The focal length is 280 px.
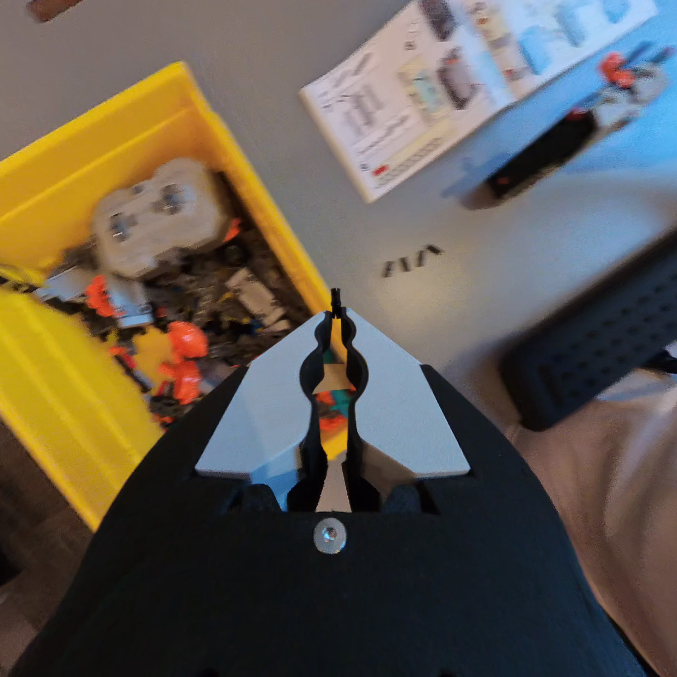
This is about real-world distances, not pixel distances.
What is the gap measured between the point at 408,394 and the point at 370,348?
0.025m

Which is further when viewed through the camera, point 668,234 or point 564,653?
point 668,234

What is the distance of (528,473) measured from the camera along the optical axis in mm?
64

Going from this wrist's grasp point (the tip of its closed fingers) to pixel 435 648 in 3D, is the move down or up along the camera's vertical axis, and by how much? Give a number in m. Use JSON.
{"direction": "down", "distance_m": 0.057}

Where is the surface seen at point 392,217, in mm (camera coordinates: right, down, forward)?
(56, -125, 294)

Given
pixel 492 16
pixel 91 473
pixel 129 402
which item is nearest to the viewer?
pixel 91 473

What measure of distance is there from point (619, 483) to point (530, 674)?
386 mm

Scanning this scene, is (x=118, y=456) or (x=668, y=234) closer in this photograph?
(x=118, y=456)

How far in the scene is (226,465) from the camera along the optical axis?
0.066 meters

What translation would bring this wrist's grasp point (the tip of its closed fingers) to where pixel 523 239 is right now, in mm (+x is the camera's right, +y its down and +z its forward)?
(200, -92, 154)

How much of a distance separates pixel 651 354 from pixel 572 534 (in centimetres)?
23.1

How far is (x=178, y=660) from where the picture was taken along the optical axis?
38mm

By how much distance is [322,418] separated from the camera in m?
0.259

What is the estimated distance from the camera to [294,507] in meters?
0.267

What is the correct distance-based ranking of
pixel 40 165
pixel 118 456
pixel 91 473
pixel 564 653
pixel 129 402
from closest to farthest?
pixel 564 653 → pixel 40 165 → pixel 91 473 → pixel 118 456 → pixel 129 402

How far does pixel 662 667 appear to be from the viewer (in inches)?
9.67

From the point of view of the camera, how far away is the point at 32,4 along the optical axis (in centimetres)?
25.5

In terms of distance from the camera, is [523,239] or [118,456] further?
[523,239]

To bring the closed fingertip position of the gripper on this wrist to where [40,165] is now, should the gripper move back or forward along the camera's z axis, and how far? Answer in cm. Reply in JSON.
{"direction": "forward", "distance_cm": 2.7}

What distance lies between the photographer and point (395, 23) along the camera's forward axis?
10.55 inches

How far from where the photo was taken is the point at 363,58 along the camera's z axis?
0.905ft

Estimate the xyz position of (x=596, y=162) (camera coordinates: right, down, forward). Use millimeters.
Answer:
(278, -190, 307)

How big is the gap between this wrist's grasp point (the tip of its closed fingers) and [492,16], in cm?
36.6

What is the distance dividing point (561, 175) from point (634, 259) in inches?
4.94

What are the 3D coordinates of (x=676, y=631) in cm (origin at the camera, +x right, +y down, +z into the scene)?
(27.5, 23.8, 23.1)

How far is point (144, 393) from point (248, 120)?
0.286m

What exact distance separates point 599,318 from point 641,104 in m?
0.184
